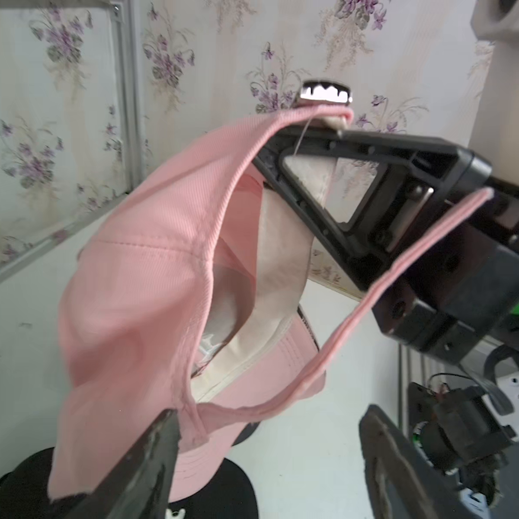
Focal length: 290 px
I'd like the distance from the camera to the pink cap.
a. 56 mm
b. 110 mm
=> b
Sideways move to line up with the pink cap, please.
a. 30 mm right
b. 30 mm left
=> b
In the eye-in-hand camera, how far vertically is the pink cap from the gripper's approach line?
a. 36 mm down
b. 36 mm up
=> b
